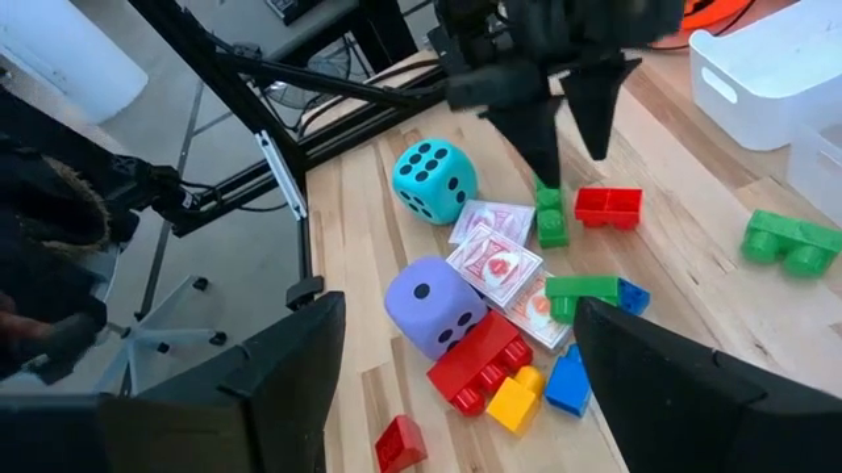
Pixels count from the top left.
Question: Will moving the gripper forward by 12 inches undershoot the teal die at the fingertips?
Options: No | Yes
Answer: Yes

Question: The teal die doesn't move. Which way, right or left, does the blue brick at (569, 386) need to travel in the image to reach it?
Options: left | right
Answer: left

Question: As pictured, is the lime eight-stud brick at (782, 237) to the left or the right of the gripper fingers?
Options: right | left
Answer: right

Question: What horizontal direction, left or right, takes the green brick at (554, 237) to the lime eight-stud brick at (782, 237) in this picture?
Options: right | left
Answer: right

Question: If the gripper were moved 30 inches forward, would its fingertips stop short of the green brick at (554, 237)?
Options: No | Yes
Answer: No

